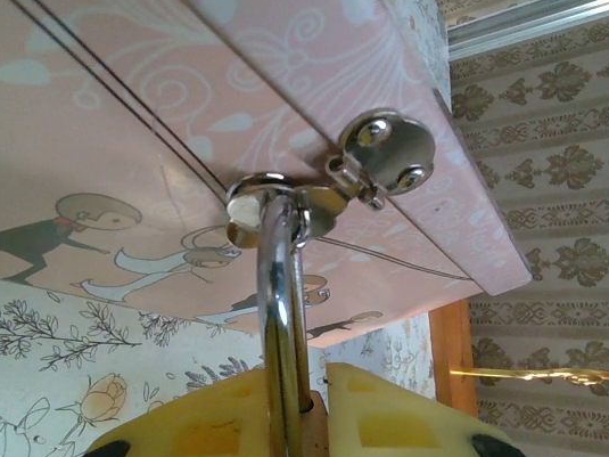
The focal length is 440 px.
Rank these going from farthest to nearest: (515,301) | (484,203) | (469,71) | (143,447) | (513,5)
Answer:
(469,71), (513,5), (515,301), (484,203), (143,447)

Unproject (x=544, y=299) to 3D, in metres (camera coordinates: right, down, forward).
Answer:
(0.342, 0.100, 0.637)

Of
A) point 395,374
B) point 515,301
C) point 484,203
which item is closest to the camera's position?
point 484,203

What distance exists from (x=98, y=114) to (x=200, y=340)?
16.3 centimetres

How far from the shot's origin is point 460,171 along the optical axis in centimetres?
7.8

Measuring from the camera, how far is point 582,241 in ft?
2.065

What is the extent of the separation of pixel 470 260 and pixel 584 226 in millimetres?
620

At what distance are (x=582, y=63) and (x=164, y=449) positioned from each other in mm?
812

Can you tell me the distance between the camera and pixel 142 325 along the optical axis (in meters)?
0.182

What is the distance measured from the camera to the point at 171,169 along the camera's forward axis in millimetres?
74

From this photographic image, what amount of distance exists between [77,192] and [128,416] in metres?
0.124

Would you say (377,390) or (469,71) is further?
(469,71)

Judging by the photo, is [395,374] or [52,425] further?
[395,374]

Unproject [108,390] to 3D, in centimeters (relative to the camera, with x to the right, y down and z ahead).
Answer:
(-7.4, 6.1, 16.6)

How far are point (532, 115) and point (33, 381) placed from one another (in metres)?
0.753

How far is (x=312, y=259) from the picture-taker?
108 mm

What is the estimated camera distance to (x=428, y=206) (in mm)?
88

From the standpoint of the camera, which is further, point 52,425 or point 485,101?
point 485,101

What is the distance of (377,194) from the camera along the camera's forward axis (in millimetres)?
75

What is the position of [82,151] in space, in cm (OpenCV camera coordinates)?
(-3.6, -1.2, 7.0)

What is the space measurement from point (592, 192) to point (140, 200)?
0.708 m

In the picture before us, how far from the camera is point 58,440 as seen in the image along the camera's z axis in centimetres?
14.8

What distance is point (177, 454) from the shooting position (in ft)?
0.225
